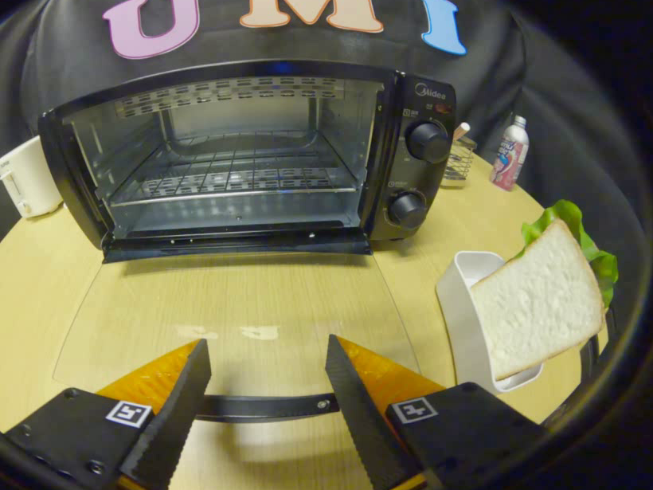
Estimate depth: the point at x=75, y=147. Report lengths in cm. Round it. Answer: About 12 cm.
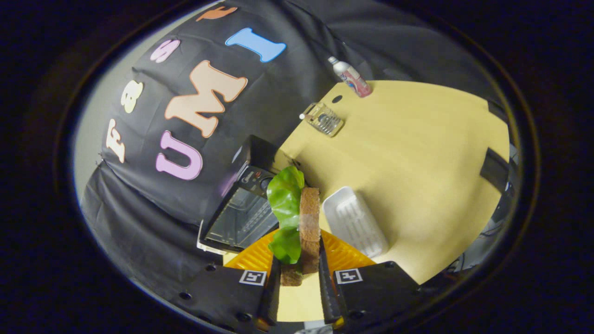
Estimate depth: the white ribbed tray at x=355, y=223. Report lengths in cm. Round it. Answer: About 24 cm.
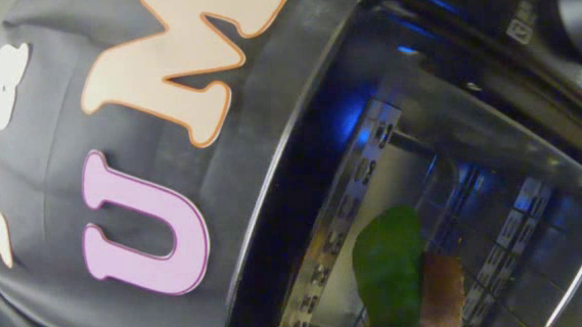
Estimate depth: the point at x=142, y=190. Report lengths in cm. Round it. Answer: About 61 cm.
